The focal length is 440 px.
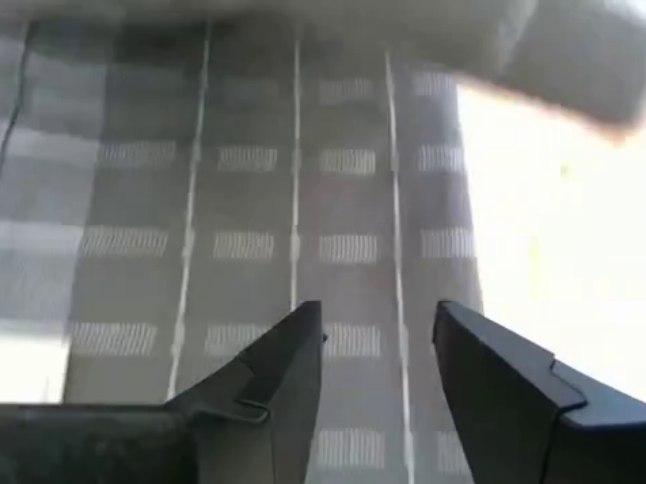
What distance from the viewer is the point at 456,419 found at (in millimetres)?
89

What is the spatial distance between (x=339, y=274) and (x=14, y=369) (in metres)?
0.103

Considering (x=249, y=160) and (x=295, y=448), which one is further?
(x=249, y=160)

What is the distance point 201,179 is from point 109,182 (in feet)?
0.103

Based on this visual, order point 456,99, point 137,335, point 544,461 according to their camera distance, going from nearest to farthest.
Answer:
1. point 544,461
2. point 137,335
3. point 456,99

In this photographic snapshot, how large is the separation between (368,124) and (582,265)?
9.5cm

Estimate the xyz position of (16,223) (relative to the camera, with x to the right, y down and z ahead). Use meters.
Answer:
(-0.101, -0.006, 0.145)

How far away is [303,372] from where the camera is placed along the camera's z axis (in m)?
0.078

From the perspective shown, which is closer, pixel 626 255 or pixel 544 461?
pixel 544 461

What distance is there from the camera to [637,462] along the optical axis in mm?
42

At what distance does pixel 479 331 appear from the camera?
0.273 feet

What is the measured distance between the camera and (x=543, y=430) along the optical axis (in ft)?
0.189

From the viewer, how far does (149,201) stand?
0.495 ft

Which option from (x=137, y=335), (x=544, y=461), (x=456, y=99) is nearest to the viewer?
(x=544, y=461)

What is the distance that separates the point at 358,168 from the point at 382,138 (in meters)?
0.016

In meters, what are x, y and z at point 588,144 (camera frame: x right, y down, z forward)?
(0.108, -0.040, 0.177)

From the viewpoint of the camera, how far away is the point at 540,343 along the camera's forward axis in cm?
14.8

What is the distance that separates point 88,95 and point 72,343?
90 mm

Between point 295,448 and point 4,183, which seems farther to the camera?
point 4,183

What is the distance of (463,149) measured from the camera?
170mm

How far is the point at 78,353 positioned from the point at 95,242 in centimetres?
3.6

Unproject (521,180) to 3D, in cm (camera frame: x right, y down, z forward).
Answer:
(7.6, -2.4, 16.8)

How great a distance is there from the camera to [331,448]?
13.1cm
